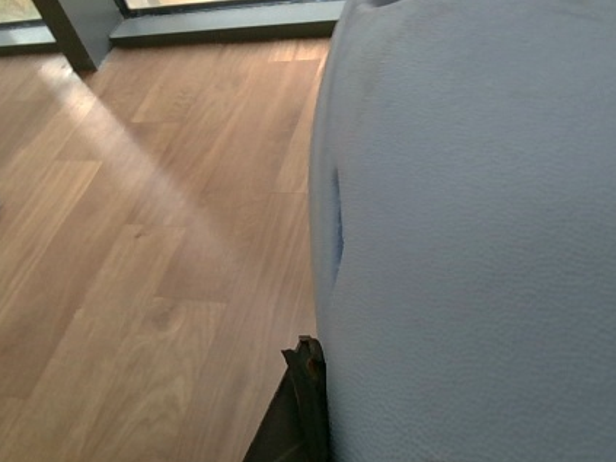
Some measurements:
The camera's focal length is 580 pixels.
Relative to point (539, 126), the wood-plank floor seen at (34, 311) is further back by 0.747m.
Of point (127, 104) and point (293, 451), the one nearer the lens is point (293, 451).
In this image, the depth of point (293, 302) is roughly 0.716m.
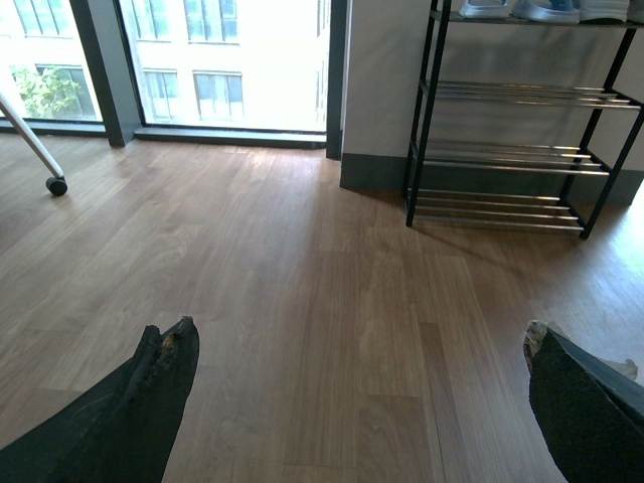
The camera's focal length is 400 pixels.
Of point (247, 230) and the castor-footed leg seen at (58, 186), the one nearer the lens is point (247, 230).
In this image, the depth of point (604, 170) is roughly 1.040m.
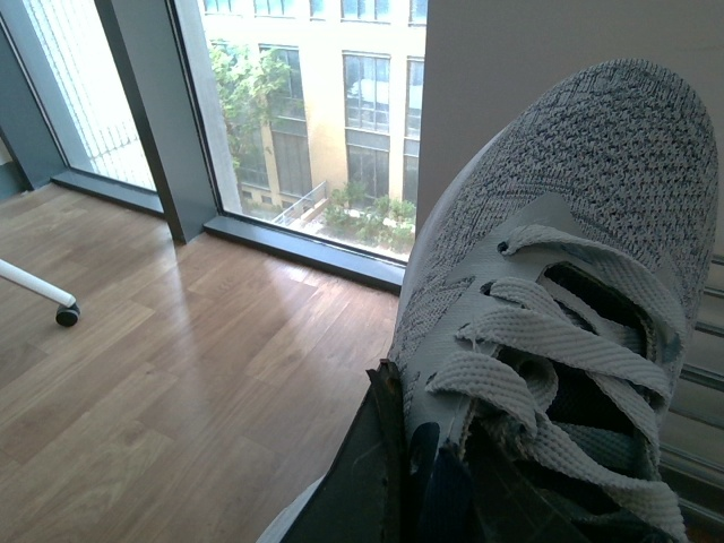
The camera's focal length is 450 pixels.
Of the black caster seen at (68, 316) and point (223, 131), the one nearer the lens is the black caster seen at (68, 316).
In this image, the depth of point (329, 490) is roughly 0.062m.
